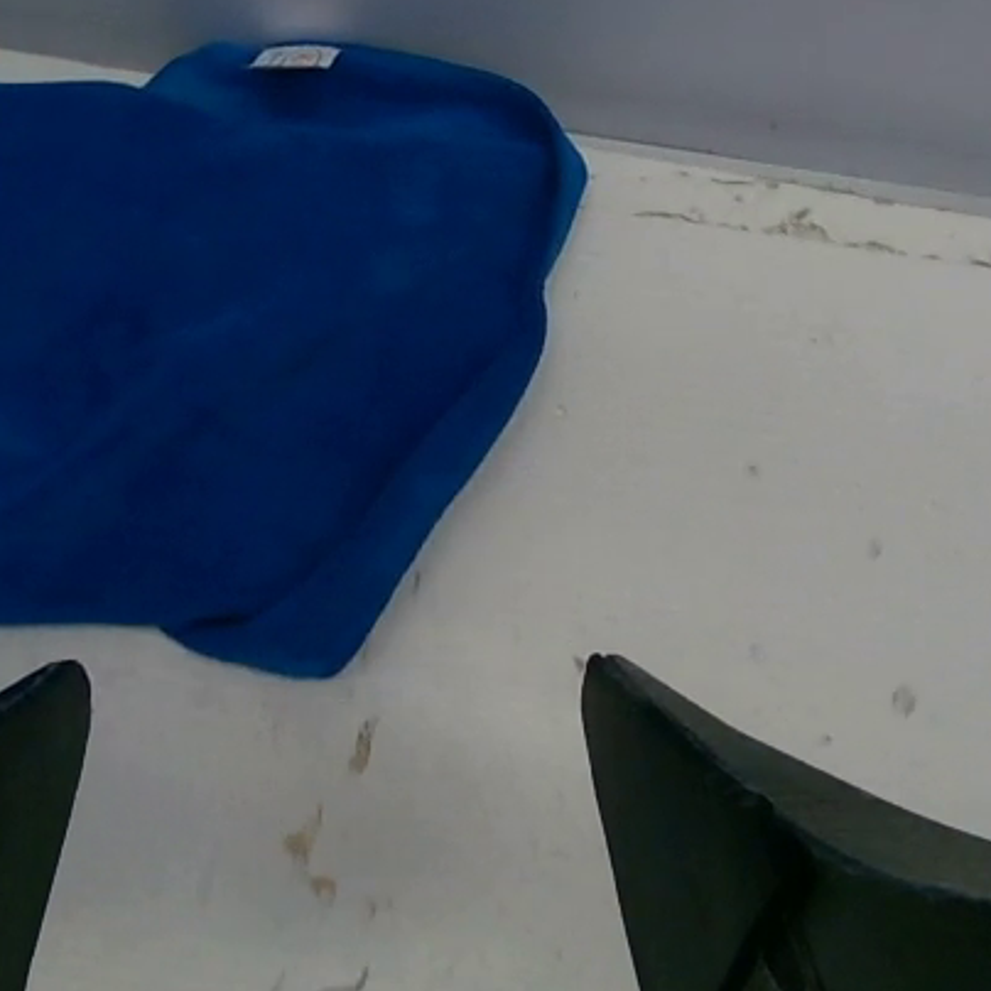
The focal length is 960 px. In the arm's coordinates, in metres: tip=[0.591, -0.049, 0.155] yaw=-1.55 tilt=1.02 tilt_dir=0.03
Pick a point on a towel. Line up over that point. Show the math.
Towel: at (89, 352)
Where the gripper would land: (359, 676)
Offset right in the picture ≈ -0.078 m
Offset up in the picture ≈ 0.092 m
Picture right, in the arm's axes = (cos(yaw), sin(yaw)) = (cos(-1.55), sin(-1.55)) = (0.021, -1.000)
Picture up, in the arm's axes = (-sin(yaw), cos(yaw)) = (1.000, 0.021)
Move = offset right · picture right + offset up · picture up = -0.078 · (0.021, -1.000) + 0.092 · (1.000, 0.021) = (0.090, 0.080) m
Target = tip + move = (0.591, -0.049) + (0.090, 0.080) = (0.681, 0.031) m
Distance to move = √(0.090² + 0.080²) = 0.120 m
Lined up already (within 0.02 m)? 0.120 ≥ 0.02, so no
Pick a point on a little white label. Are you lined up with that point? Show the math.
Little white label: at (295, 57)
Where the gripper would land: (359, 676)
Offset right in the picture ≈ -0.021 m
Offset up in the picture ≈ 0.187 m
Picture right, in the arm's axes = (cos(yaw), sin(yaw)) = (cos(-1.55), sin(-1.55)) = (0.021, -1.000)
Picture up, in the arm's axes = (-sin(yaw), cos(yaw)) = (1.000, 0.021)
Move = offset right · picture right + offset up · picture up = -0.021 · (0.021, -1.000) + 0.187 · (1.000, 0.021) = (0.187, 0.025) m
Target = tip + move = (0.591, -0.049) + (0.187, 0.025) = (0.778, -0.024) m
Distance to move = √(0.187² + 0.025²) = 0.189 m
Lined up (within 0.02 m)? 0.189 ≥ 0.02, so no
